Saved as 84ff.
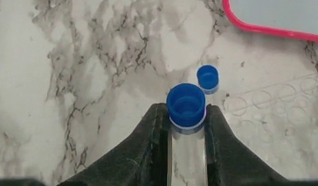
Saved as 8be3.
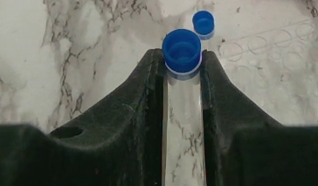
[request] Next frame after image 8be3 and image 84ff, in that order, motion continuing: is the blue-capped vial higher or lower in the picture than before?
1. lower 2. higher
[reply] 1
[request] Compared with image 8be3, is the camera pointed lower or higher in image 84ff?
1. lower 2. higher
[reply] 2
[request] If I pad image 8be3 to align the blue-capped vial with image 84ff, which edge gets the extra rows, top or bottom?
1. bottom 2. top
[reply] 2
